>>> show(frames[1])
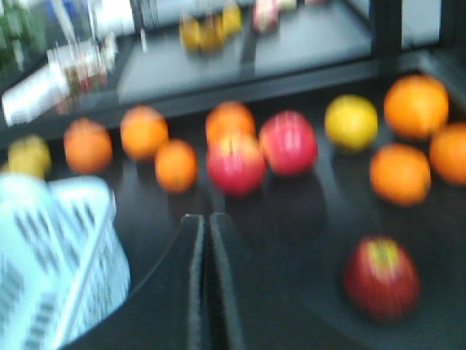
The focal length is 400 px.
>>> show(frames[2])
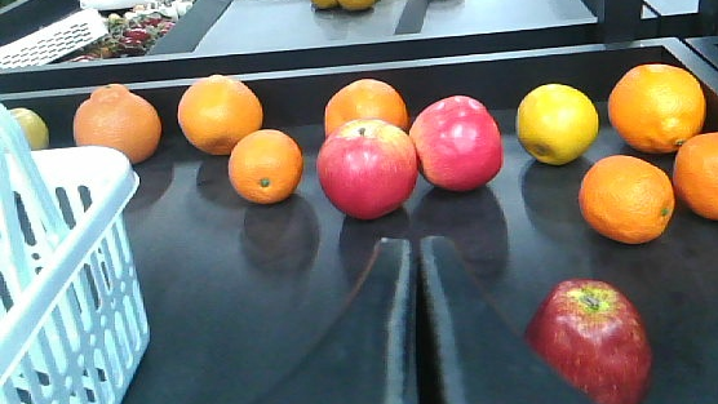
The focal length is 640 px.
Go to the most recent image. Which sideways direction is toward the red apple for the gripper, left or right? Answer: right
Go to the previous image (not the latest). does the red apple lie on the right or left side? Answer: right
